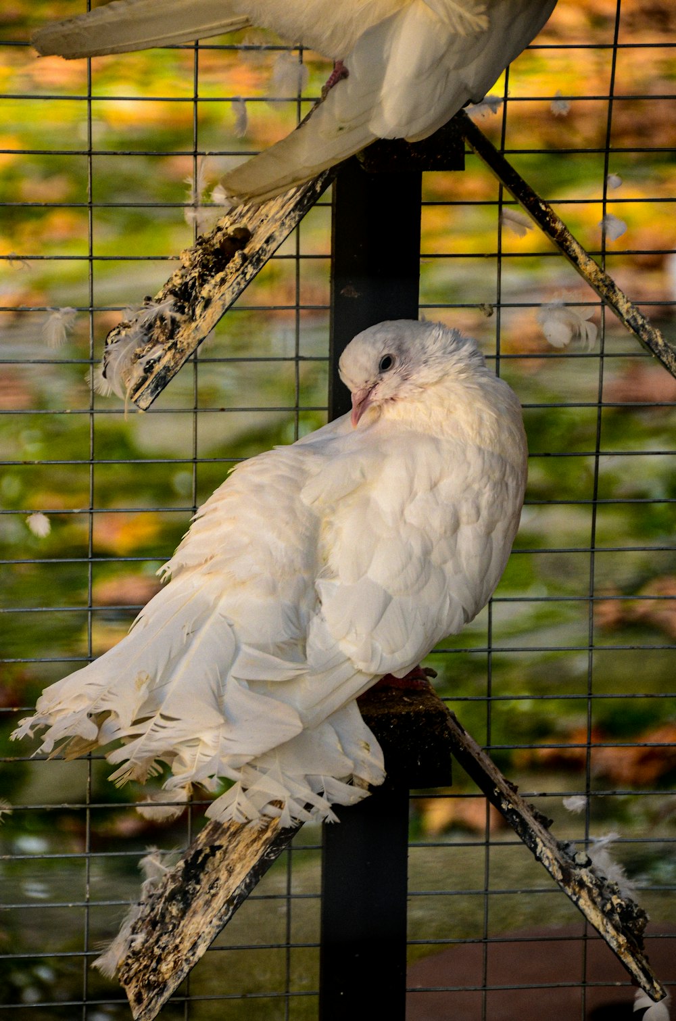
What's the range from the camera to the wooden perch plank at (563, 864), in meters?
About 0.791 m from the camera.
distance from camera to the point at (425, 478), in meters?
The point at (425, 478) sits about 0.787 m away.
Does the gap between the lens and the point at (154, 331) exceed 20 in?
yes
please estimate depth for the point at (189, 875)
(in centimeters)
The point at (189, 875) sits about 78.6 cm away.
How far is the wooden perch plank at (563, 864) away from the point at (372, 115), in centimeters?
approx 38.7 cm
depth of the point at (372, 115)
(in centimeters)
About 71.5 cm from the camera.
